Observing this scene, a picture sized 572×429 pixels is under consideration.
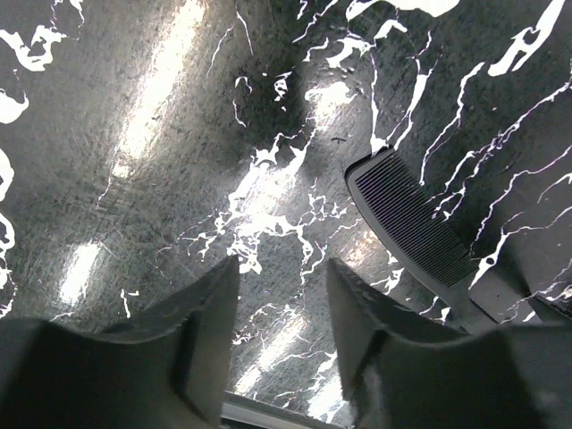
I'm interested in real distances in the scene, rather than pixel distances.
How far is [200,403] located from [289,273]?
0.432 feet

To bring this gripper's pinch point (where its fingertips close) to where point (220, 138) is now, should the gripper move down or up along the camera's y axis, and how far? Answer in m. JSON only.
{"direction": "up", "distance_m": 0.058}

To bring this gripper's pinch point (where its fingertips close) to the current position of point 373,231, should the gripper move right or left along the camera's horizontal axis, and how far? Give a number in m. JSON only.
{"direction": "right", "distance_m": 0.052}

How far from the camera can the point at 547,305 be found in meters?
0.24

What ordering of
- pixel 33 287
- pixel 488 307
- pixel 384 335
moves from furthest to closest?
pixel 488 307 > pixel 33 287 > pixel 384 335

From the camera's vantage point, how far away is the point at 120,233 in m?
0.19

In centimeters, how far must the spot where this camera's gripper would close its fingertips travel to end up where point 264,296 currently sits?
8.3

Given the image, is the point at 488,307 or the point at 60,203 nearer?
the point at 60,203

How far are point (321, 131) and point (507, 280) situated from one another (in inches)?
6.59

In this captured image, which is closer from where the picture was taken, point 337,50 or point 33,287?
point 337,50

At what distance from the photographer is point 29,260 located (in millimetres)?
199

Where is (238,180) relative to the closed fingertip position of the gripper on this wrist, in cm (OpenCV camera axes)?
(-2.4, -3.9, 3.3)

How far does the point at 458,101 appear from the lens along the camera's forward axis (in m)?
0.17

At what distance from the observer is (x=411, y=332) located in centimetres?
6.9

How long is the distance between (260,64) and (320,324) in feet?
0.56

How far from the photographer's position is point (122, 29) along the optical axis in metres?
0.14

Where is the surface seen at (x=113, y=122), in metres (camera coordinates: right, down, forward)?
(-0.082, -0.045, 0.163)

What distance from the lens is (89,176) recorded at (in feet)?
0.58

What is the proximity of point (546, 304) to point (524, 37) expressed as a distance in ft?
0.59

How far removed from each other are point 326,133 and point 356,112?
0.02m

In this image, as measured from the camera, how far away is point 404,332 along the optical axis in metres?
0.07

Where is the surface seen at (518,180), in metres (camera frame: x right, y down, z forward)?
(0.130, -0.021, 0.194)

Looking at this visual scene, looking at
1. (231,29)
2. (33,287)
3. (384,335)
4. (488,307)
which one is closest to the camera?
(384,335)

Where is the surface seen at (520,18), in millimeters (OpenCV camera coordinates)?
(103, -88, 152)

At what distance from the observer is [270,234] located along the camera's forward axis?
0.20 m

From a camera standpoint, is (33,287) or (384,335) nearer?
(384,335)

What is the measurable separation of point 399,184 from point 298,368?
163 mm
